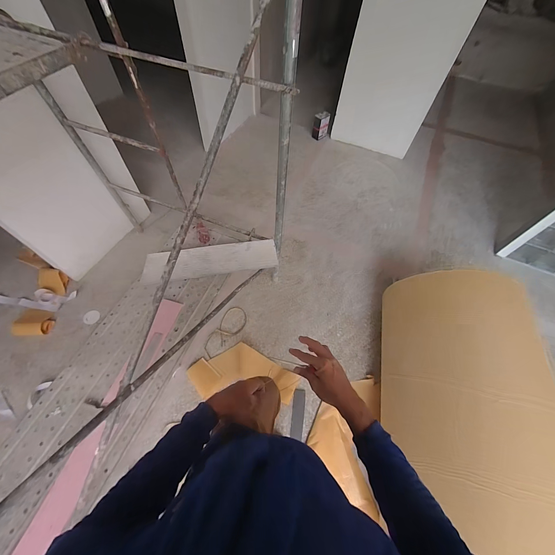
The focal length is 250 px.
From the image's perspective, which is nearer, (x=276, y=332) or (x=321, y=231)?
(x=276, y=332)

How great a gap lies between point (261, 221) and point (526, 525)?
2166 millimetres

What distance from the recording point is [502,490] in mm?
1002

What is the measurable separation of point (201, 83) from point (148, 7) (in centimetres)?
51.4

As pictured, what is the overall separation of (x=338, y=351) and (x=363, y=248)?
84.6 cm

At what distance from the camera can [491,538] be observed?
104.4 centimetres

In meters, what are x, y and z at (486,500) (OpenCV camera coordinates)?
(0.882, 0.937, 1.047)

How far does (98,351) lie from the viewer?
110.2 cm

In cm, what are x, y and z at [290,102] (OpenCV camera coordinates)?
(3.9, -53.9, 76.8)

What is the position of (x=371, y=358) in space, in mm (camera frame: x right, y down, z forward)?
(614, 528, 1626)

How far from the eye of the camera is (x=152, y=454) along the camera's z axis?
1.419ft

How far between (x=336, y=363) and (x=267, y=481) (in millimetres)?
320

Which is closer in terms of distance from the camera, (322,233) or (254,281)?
(254,281)

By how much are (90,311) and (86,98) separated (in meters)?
1.304

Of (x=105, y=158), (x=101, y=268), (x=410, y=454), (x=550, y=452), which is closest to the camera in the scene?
(x=550, y=452)

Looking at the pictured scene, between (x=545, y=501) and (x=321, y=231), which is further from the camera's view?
(x=321, y=231)

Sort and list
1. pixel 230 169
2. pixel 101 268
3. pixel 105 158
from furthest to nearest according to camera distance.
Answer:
pixel 230 169 → pixel 101 268 → pixel 105 158

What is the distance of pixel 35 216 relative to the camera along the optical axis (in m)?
1.498

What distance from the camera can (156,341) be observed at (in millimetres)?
1123

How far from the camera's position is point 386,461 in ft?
1.428

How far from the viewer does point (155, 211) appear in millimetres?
2172

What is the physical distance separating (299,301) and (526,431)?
1.265m

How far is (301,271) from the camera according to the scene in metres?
1.973
